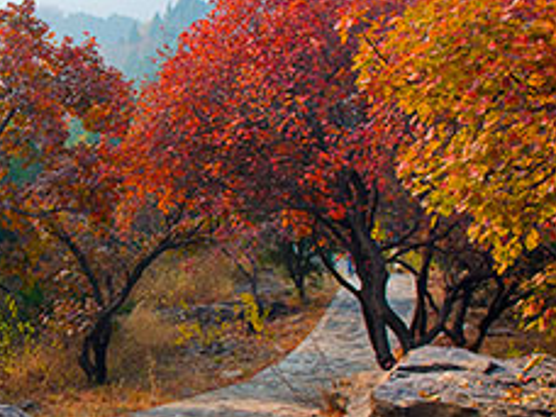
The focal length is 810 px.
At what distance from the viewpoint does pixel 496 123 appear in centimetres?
450

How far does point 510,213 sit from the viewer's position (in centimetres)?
472

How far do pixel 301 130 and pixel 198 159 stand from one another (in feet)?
4.20

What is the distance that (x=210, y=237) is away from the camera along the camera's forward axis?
11.9 m

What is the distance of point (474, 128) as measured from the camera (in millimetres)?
4733

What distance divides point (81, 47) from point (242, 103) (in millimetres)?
2315

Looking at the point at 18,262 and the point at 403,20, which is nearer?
the point at 403,20

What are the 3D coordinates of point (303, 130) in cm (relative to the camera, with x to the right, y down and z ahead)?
(25, -86, 900)

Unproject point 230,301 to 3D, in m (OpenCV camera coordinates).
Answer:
(-1.18, 2.17, 19.43)

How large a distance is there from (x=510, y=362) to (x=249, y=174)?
4664mm

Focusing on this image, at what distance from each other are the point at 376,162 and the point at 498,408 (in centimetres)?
451

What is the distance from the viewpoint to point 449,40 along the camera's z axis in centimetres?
458

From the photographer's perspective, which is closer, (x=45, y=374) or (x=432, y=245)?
(x=432, y=245)

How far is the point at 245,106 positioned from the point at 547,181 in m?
5.20

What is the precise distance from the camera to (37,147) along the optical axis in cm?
1020

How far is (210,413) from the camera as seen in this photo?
10.0 m

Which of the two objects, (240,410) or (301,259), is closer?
(240,410)

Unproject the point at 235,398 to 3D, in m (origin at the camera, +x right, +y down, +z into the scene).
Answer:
(-0.62, 2.55, 11.18)

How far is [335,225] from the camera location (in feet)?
32.0

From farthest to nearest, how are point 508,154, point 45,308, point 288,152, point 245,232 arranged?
point 45,308
point 245,232
point 288,152
point 508,154

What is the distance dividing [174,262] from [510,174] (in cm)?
1698

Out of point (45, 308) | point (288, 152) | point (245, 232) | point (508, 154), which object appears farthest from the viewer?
point (45, 308)

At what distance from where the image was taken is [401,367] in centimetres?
511
